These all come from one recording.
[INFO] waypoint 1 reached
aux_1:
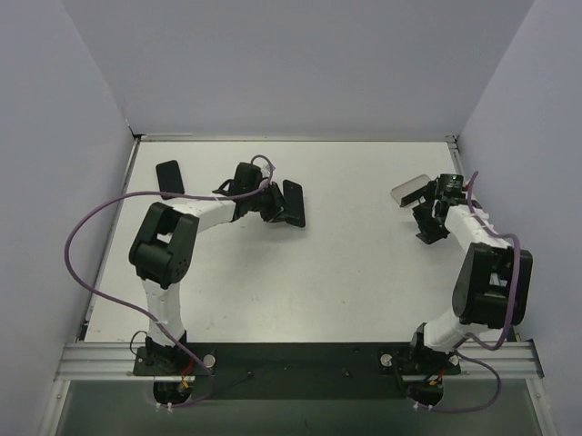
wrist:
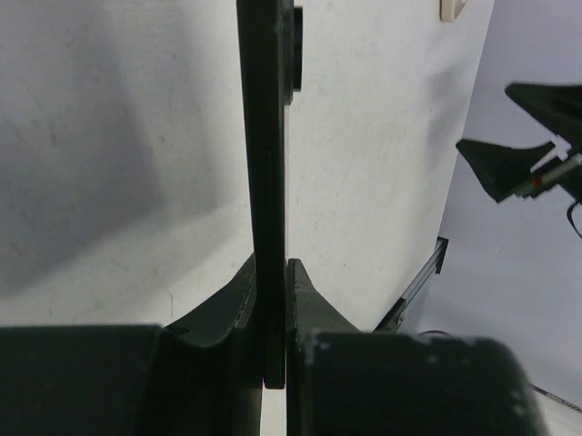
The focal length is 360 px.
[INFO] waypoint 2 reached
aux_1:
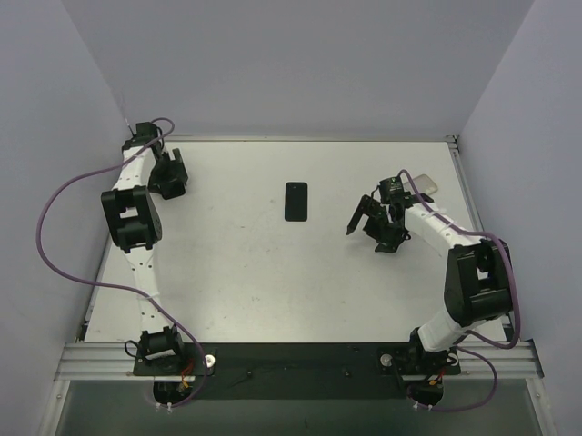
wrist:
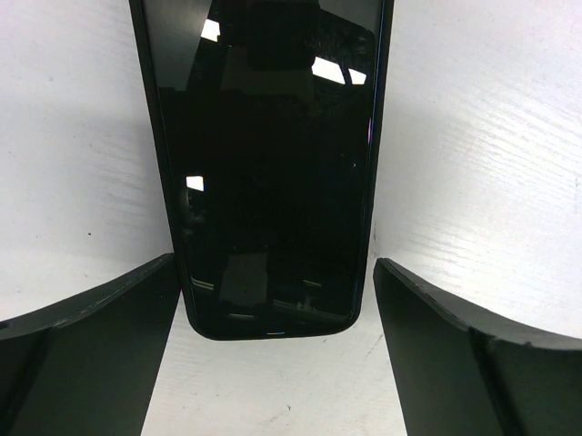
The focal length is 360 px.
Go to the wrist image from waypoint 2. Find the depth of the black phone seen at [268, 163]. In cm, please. around 12.4 cm
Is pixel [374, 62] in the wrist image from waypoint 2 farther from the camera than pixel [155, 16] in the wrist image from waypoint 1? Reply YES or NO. NO
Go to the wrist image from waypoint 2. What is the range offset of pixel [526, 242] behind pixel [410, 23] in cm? around 4.4 cm
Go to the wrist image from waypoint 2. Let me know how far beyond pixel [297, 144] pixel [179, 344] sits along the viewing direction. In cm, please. around 5.1 cm
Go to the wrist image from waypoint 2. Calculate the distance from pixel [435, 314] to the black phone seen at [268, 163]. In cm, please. around 7.1 cm
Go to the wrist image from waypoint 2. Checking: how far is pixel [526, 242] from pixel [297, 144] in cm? around 11.6 cm
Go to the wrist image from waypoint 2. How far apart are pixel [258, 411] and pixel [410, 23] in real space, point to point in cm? around 20.0 cm
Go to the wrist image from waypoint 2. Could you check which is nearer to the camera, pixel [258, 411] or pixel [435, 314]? pixel [435, 314]
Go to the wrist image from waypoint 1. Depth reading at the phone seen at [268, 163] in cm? around 7.9 cm
